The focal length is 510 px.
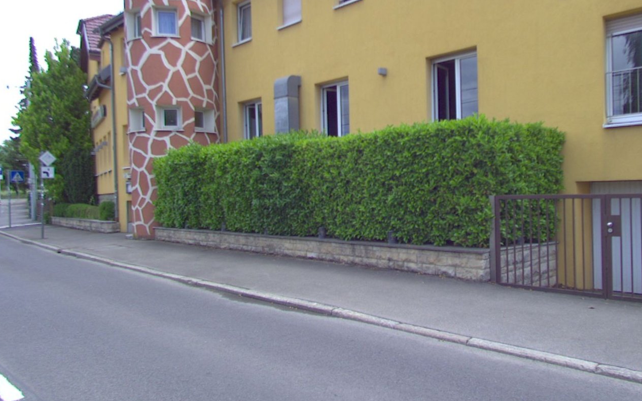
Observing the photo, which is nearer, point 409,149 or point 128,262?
point 409,149

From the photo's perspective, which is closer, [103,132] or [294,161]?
[294,161]

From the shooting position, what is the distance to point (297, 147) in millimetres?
10922

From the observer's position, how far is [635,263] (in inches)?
348

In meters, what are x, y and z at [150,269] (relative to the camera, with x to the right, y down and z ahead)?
(-3.66, 1.45, 11.37)

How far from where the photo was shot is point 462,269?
793cm

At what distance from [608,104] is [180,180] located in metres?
11.0

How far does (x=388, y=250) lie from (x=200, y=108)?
10.2m

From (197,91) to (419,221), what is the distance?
10689 mm

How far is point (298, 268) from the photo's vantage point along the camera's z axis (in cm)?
1010

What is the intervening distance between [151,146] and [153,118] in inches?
32.9

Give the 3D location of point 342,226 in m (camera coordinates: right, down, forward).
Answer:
(0.45, 0.51, 10.13)

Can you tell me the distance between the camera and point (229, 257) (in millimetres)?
12350

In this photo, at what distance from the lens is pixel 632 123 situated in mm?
8531

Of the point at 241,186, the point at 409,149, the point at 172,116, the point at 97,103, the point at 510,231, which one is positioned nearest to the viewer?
the point at 510,231

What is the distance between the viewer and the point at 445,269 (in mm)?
8128

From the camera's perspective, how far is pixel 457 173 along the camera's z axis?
8.04 metres

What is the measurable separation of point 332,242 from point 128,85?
10501mm

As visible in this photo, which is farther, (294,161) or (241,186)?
(241,186)

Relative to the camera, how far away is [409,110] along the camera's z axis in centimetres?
1188

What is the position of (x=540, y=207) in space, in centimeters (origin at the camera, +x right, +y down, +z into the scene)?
(388, 12, 864)

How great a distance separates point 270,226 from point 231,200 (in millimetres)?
1559

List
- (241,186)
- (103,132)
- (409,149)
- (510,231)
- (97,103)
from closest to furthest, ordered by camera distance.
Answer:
(510,231) < (409,149) < (241,186) < (103,132) < (97,103)
